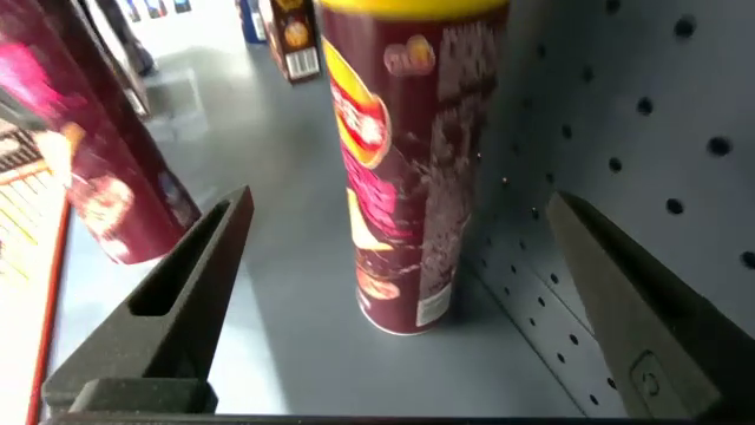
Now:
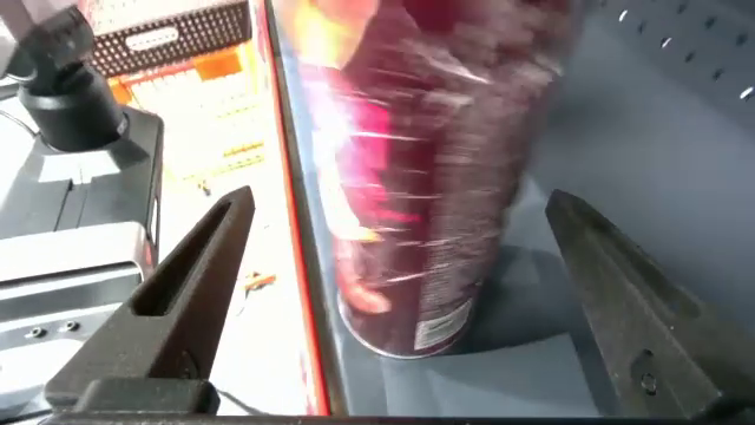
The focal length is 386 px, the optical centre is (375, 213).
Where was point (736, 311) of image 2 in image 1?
[398, 406]
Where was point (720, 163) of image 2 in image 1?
hidden
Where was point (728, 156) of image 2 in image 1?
hidden
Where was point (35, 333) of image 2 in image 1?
out of view
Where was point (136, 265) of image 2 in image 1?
out of view
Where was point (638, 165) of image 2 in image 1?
hidden
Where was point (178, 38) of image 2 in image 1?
[18, 150]
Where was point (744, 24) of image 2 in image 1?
hidden
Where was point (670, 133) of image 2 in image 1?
hidden
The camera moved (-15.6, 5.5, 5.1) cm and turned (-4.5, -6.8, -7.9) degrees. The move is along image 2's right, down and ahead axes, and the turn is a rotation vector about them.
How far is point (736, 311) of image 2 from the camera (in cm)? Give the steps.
Match in image 1: (398, 406)
Lens distortion: small
Corrected for the turn = (398, 406) rotated by (4.5, 6.8, 7.9) degrees = (419, 376)
Disparity in x = 419 - 736 = -317 px
Pixels from centre = 419 - 375 = 44 px
Depth = (focal length × move right - pixels from centre × move ahead) / disparity = (386 × (-15.6) - 44 × 5.1) / (-317) = (-6021.6 - 224.4) / (-317) = -6246 / (-317) = 19.7 cm
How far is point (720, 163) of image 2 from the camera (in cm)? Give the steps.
Match in image 1: hidden, so can't triangulate
Estimated depth ≈ 25.7 cm
